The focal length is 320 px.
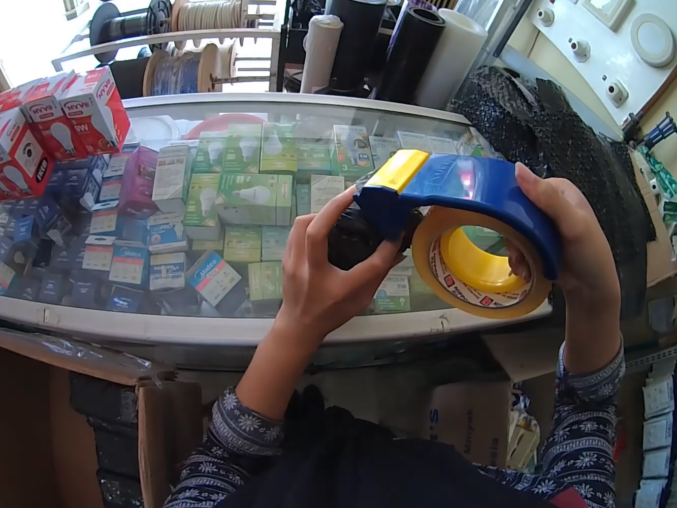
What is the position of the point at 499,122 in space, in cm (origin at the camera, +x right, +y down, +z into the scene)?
(30.8, -24.3, 50.0)

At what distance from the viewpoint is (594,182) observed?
15.34 inches

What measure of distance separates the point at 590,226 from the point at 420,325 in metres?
0.235

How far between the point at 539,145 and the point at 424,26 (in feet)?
2.793

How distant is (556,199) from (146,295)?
529 millimetres

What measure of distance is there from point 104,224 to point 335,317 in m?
0.453

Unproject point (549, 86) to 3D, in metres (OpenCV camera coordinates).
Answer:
(0.391, -0.297, 0.416)

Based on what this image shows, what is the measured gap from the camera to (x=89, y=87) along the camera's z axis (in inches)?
10.26

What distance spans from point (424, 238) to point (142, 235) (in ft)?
1.678

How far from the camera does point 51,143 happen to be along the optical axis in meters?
0.298

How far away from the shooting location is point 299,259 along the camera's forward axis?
24.7 centimetres

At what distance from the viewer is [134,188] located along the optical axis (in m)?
0.429

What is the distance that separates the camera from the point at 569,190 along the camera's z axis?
0.168m

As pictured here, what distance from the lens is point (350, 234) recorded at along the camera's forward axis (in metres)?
0.229

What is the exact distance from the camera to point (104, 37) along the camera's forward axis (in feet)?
2.585

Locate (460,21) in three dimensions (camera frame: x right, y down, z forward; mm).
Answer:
(536, -972, 986)

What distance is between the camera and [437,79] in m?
1.196
